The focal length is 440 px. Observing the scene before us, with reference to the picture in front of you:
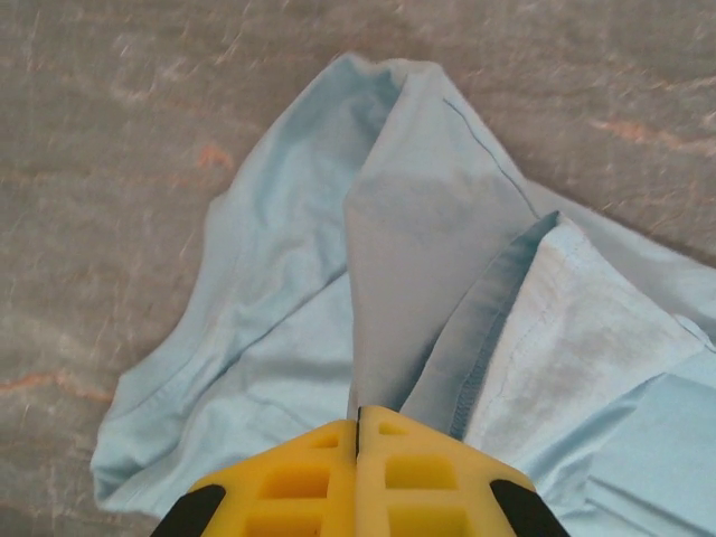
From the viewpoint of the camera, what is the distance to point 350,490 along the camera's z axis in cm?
6.2

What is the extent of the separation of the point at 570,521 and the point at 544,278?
14.3 centimetres

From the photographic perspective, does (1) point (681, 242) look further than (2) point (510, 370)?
Yes

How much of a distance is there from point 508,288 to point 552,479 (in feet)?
0.361

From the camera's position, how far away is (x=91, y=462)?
23.8 cm

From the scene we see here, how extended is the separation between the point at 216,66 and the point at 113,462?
22.4 cm

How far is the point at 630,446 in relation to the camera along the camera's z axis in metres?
0.254

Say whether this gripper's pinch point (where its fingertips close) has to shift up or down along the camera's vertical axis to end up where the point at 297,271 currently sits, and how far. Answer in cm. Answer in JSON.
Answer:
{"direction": "up", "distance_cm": 3.4}

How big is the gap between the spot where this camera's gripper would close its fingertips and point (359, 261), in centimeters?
16.0

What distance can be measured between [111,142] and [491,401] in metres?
0.251

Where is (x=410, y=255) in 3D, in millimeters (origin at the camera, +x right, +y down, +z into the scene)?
(33, -8, 251)

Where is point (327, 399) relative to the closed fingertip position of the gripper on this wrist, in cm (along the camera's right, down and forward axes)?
(-1.6, 4.0, 15.8)

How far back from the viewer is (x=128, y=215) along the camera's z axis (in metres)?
0.246

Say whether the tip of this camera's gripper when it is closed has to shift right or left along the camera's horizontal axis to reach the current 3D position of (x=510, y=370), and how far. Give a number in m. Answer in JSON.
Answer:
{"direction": "right", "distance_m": 0.083}

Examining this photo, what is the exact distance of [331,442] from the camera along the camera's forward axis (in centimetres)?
8.0

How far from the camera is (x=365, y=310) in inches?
9.79

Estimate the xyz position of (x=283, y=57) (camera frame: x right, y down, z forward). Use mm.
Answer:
(-38, -118, 244)

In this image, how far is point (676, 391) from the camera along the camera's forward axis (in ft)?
0.832

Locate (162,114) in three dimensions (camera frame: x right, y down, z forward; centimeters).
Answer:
(-10.6, -8.6, 24.4)

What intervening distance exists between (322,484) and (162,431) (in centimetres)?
20.1

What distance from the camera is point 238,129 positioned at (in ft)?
0.806

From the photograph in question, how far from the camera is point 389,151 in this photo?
0.242m

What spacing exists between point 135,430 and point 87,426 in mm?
40
